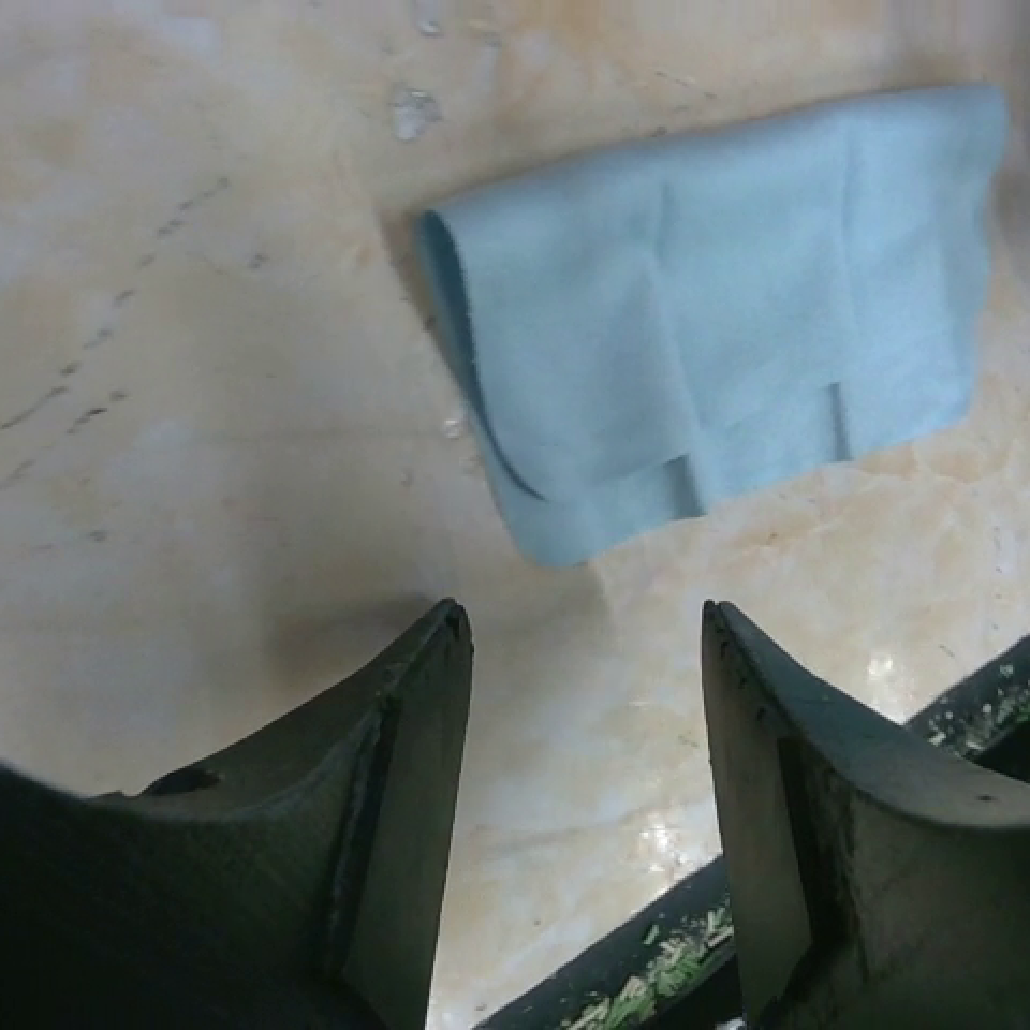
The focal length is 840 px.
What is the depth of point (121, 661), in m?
0.129
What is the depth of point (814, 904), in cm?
7.6
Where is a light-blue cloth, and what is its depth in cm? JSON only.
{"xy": [687, 320], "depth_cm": 16.6}
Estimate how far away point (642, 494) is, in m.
0.167
